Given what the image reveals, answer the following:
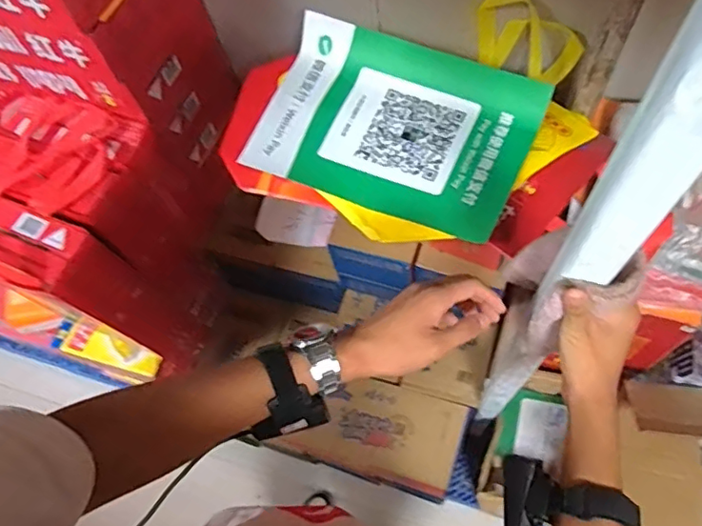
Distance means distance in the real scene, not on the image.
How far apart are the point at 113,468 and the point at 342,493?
4.825ft

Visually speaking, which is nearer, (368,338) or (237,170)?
(368,338)

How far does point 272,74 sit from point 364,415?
667 mm

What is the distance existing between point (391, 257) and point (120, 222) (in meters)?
0.516

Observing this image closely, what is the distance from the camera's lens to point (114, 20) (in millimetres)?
936

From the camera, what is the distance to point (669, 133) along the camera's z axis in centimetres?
26.5

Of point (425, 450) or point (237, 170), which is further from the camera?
point (425, 450)

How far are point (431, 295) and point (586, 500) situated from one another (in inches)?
8.32

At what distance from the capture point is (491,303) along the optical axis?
1.774 ft

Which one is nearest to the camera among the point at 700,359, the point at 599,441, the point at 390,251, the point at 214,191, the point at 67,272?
the point at 599,441

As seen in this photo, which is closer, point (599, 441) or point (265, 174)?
point (599, 441)

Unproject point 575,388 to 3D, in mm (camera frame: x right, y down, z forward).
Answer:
(197, 110, 468)

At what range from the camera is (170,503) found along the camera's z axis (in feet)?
5.054

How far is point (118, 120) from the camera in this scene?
105.9cm

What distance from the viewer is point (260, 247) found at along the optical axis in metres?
1.396

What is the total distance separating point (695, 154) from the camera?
0.901ft

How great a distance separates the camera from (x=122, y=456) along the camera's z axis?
45.0 centimetres

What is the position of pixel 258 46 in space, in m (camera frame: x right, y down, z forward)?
(-0.181, -0.440, 1.203)

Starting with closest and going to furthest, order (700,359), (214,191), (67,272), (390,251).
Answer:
(700,359) < (67,272) < (390,251) < (214,191)

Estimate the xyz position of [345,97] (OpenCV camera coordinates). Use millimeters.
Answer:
(-4, -264, 926)

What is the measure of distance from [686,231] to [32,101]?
1.134m

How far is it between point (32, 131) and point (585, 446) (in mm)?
1039

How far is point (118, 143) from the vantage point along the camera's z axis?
104.5cm
